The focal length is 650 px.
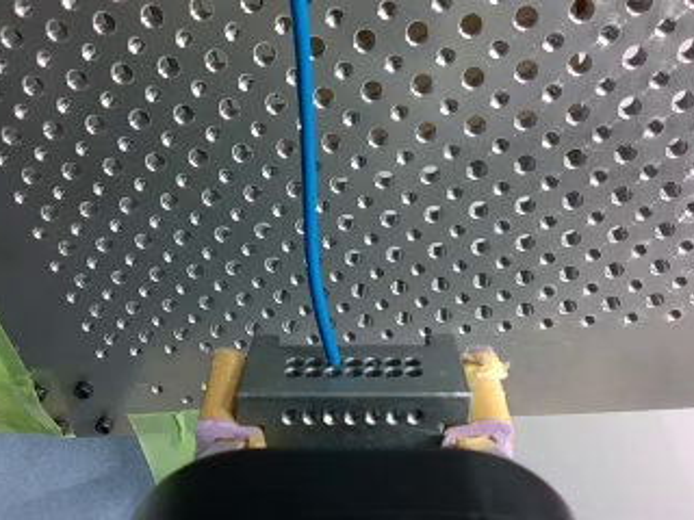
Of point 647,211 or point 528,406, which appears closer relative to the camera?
point 647,211

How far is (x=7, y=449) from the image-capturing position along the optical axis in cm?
43.0

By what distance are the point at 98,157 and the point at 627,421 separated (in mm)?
310

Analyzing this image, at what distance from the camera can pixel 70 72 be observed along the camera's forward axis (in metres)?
0.271

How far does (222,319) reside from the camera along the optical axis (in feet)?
1.122

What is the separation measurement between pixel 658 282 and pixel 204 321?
22.6 cm

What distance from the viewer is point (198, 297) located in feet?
1.097

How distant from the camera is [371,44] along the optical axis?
25.9 cm

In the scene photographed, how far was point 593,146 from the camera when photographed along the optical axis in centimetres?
27.4

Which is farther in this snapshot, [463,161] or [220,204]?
[220,204]

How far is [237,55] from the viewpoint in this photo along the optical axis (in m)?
0.261

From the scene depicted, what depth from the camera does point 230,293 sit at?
13.05 inches

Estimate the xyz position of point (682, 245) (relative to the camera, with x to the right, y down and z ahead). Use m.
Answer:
(0.155, -0.006, 0.304)

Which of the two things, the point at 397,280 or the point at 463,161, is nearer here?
the point at 463,161

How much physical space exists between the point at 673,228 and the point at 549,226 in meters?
0.055

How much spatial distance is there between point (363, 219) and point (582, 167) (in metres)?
0.097

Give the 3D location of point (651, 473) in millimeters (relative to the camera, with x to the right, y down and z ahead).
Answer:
(183, 128, 390)

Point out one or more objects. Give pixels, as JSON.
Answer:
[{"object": "thin blue cable", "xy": [311, 196]}, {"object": "dark perforated block connector", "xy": [352, 399]}]
